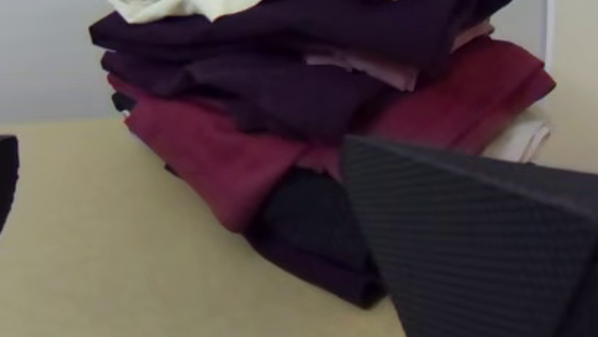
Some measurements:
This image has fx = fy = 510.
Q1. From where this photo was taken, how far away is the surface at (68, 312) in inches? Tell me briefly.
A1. Depth: 10.8 inches.

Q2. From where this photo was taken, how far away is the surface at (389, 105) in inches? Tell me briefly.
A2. 10.7 inches.

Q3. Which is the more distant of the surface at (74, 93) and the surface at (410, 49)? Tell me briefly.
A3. The surface at (74, 93) is farther.

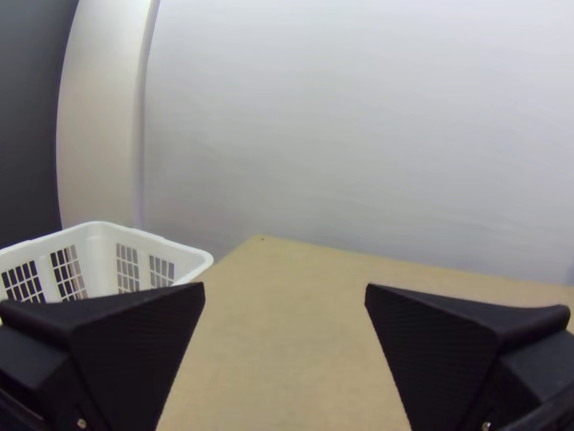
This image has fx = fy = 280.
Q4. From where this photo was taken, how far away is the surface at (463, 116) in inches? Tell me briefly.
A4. Depth: 18.8 inches.

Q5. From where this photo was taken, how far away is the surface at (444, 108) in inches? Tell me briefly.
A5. 19.2 inches.

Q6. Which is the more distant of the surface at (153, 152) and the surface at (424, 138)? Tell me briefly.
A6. The surface at (153, 152) is farther.

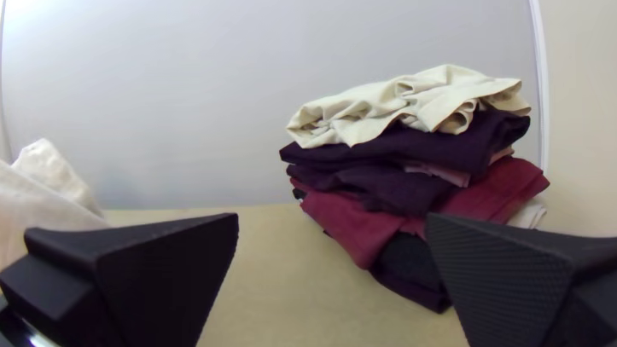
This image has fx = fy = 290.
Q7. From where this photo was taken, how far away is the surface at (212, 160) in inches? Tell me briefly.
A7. Depth: 25.6 inches.

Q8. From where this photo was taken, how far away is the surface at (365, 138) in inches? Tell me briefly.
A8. 12.3 inches.

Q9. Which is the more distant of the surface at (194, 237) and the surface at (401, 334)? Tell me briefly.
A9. The surface at (401, 334) is farther.

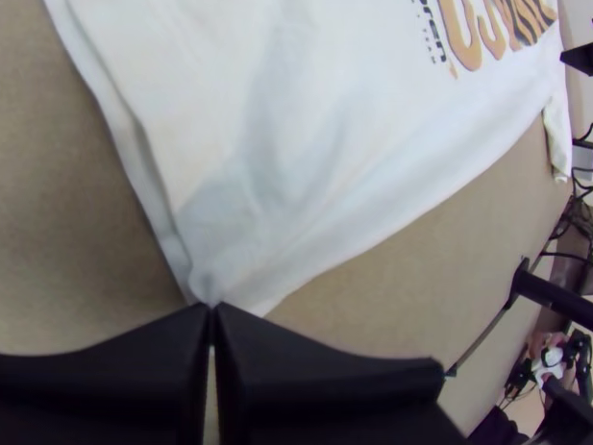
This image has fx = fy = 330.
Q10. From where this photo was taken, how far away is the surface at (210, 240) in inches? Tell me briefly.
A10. Depth: 4.2 inches.

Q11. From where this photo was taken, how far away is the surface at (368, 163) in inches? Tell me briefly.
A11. 5.4 inches.

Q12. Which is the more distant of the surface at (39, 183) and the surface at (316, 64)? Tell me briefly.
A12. The surface at (316, 64) is farther.

